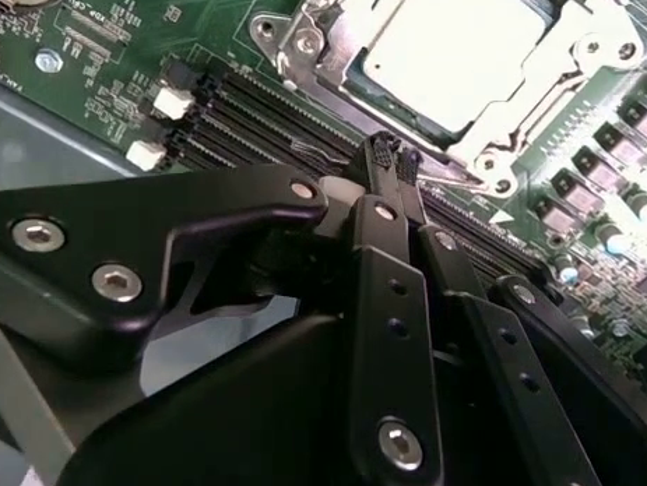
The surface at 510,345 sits 9.4 centimetres from the camera.
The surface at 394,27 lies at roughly 15.3 centimetres from the camera.
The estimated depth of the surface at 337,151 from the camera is 18.2 centimetres.
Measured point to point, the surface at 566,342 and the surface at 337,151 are 9.9 centimetres apart.
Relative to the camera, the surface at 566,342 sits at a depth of 10.9 centimetres.
